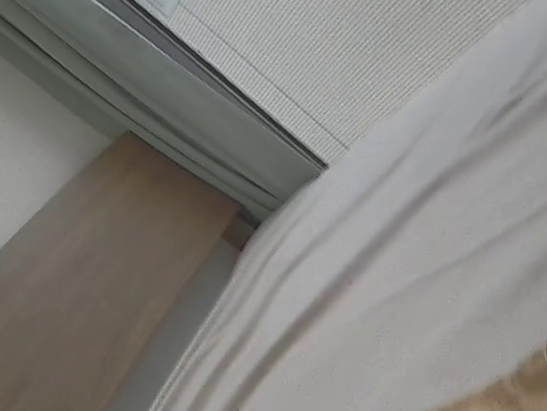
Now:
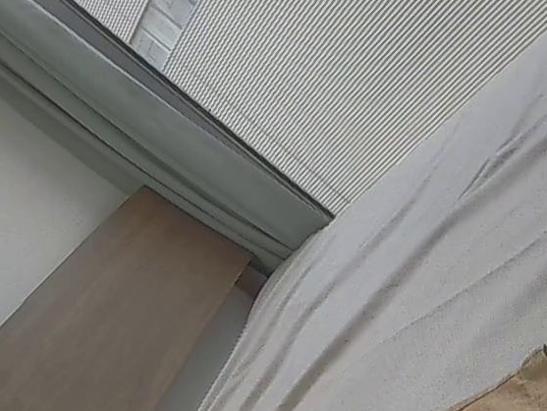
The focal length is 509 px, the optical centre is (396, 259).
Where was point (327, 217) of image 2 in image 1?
[320, 168]
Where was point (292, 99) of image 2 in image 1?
[287, 42]
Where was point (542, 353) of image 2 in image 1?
[545, 354]
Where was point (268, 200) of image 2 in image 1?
[258, 148]
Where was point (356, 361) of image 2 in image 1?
[330, 334]
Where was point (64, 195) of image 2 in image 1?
[44, 141]
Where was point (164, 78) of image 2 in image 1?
[154, 17]
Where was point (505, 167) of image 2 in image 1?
[513, 118]
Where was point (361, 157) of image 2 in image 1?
[360, 107]
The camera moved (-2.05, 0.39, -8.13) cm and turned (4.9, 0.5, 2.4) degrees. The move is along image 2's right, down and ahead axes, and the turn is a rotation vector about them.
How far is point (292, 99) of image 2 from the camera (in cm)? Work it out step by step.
In image 1: (287, 42)
Lens distortion: too large to triangulate
Estimated depth ≈ 126.9 cm
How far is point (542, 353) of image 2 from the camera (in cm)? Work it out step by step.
In image 1: (545, 354)
Lens distortion: small
With the camera's turn undone = (545, 354) rotated by (-4.9, -0.5, -2.4) degrees = (548, 393)
Parallax in y = 393 − 353 = 40 px
Pixels from centre = 393 − 259 = 134 px
Depth = (focal length × move down − pixels from centre × move ahead) ÷ parallax = (509 × 0.39 − 134 × (-8.13)) ÷ 40 = (198.51 − (-1089.42)) ÷ 40 = 1287.93 ÷ 40 = 32.2 cm
